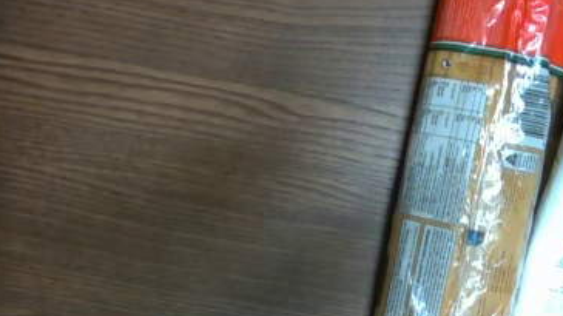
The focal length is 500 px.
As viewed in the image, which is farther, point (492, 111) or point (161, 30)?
point (161, 30)

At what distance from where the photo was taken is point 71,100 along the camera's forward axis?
1.094 feet

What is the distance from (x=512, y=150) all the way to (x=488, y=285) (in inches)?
3.12

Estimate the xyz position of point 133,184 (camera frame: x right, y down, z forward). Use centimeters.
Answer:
(-9.0, 1.7, 33.0)

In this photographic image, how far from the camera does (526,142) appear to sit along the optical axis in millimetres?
266

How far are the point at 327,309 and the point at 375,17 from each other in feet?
0.613

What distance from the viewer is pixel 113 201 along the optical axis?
0.332 meters

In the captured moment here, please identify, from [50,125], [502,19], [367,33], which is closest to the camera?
[502,19]

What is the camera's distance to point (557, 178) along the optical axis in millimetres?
277

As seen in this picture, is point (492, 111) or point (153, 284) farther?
point (153, 284)

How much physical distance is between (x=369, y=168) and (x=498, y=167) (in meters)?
0.081

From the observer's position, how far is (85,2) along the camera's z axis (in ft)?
1.088

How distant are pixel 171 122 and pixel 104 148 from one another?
0.045m

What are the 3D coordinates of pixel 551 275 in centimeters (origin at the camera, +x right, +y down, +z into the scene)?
(16.5, 7.2, 28.2)

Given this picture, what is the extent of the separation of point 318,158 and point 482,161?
0.101m

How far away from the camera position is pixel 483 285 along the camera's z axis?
26.9cm

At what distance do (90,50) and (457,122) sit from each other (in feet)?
0.738

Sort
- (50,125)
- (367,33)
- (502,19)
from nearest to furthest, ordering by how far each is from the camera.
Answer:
(502,19) → (367,33) → (50,125)

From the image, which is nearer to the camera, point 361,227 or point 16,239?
point 361,227

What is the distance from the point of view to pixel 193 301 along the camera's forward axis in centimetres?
32.7

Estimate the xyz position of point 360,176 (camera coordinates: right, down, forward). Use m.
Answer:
(0.050, 0.012, 0.315)

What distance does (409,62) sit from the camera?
0.311 meters

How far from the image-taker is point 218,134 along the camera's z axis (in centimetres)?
32.4
